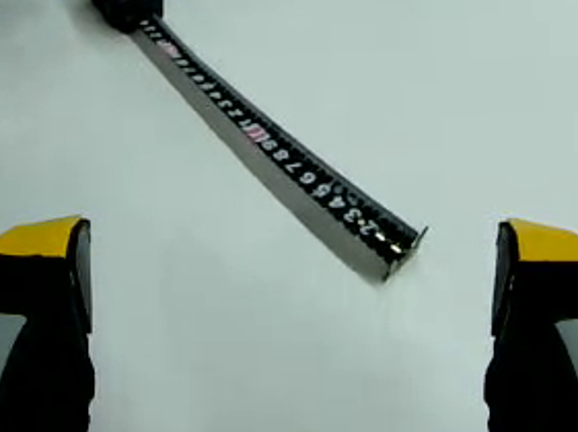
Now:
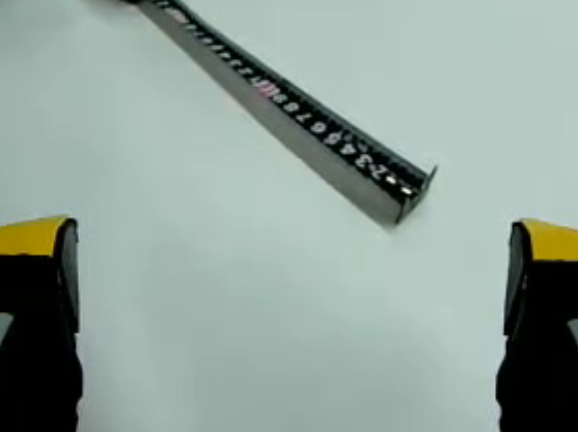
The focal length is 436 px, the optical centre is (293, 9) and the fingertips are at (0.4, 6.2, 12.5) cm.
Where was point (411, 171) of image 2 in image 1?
[401, 228]
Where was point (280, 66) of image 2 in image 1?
[269, 110]
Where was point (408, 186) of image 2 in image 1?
[397, 244]
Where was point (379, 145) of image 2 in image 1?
[369, 199]
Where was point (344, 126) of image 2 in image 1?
[334, 177]
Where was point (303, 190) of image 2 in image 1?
[291, 239]
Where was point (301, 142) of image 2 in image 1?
[289, 194]
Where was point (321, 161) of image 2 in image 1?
[309, 213]
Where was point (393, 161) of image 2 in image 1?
[383, 216]
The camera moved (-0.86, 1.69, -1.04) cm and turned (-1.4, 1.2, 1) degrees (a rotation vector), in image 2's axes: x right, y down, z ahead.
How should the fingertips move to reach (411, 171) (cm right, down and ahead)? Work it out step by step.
In image 1: (401, 228)
Lens distortion: too large to triangulate
Depth ≈ 18.4 cm
Right of the camera ≈ 5.3 cm
Down from the camera ≈ 7.4 cm
Offset = (right, down, depth) - fingertips = (5.3, 7.4, 18.4) - (0.4, 6.2, 12.5) = (4.9, 1.2, 5.9) cm
If I closed now, would that point be between the fingertips? no
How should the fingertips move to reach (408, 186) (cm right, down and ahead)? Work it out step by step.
In image 1: (397, 244)
Lens distortion: too large to triangulate
Depth ≈ 17.7 cm
Right of the camera ≈ 5.0 cm
Down from the camera ≈ 7.8 cm
Offset = (right, down, depth) - fingertips = (5.0, 7.8, 17.7) - (0.4, 6.2, 12.5) = (4.6, 1.6, 5.2) cm
If I closed now, would that point be between the fingertips? no
